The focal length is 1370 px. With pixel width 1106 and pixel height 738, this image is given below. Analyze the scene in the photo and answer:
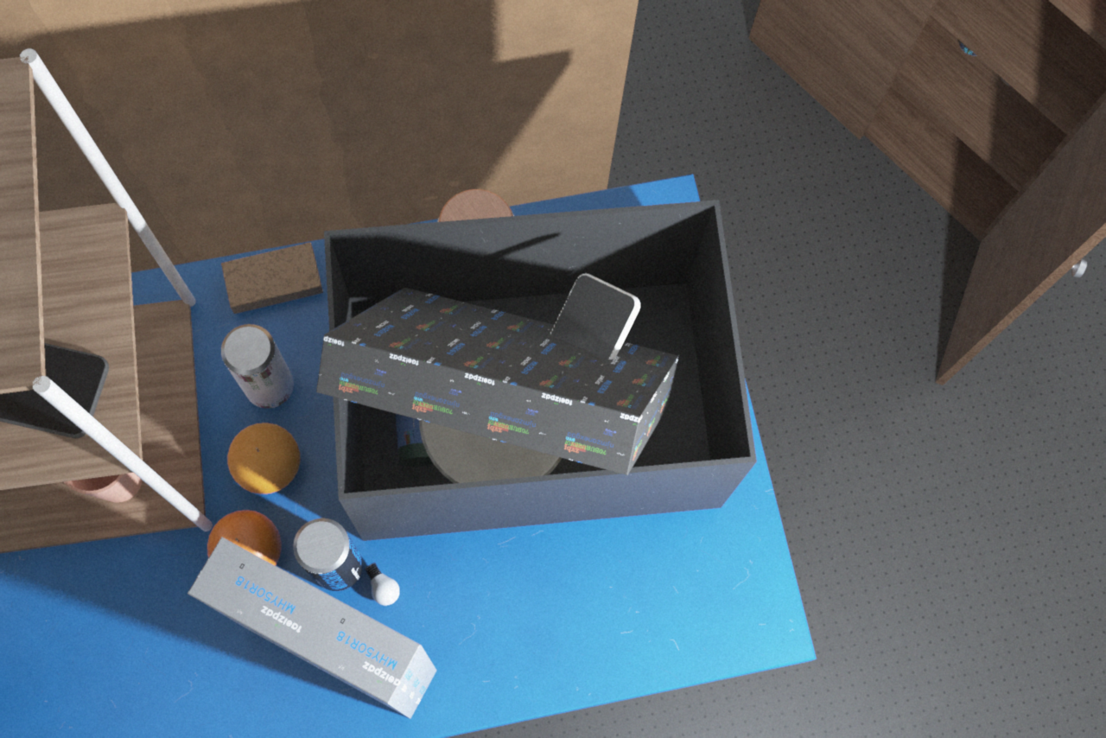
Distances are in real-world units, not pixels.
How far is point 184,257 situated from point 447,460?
99.2 cm

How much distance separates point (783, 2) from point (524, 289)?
3.737 ft

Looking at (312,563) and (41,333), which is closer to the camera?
(41,333)

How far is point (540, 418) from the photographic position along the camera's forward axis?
1163 mm

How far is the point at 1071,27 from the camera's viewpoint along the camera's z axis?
2112mm

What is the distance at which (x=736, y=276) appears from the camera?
95.83 inches

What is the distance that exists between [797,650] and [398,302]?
21.45 inches

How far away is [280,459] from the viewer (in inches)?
55.08

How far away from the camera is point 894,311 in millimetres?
2425

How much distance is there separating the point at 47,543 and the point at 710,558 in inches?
27.17

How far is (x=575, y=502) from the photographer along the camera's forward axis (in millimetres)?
1353

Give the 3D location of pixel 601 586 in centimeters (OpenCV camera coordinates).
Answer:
(5.1, 22.7, 143.4)

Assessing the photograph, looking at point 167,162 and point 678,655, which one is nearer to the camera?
point 678,655

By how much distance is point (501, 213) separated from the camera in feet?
4.750

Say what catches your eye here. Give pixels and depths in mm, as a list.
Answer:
- can [257,365]: 1352 mm

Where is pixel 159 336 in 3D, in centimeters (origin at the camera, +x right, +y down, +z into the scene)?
(-42.7, -3.5, 148.8)

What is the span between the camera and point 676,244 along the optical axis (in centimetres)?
141.6

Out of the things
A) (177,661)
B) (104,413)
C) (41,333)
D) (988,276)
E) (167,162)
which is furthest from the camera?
(988,276)
